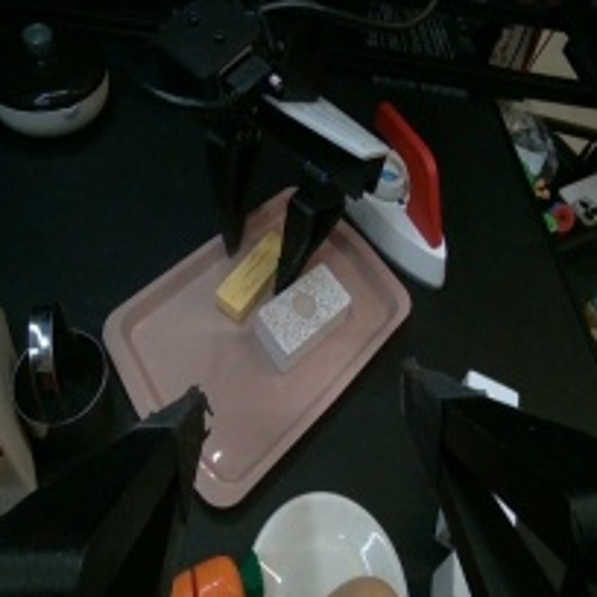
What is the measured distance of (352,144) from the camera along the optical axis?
1.024 feet

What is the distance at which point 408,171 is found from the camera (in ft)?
1.51

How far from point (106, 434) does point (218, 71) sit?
0.22m

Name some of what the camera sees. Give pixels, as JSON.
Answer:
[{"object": "counter", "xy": [504, 241]}, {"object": "yellow block", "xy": [261, 264]}, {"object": "pale speckled block", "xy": [302, 320]}, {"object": "pink tray", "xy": [215, 417]}]

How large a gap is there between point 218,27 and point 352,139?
10.3 centimetres

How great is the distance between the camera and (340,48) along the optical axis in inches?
25.63

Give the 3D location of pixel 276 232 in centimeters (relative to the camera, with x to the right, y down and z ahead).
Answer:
(-2.2, -4.9, 46.4)

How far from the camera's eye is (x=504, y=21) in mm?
698

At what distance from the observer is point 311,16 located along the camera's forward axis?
285mm

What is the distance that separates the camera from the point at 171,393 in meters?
0.37

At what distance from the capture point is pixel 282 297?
40.0 cm

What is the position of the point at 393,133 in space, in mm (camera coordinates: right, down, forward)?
(95, -124, 467)

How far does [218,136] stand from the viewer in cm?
35.8
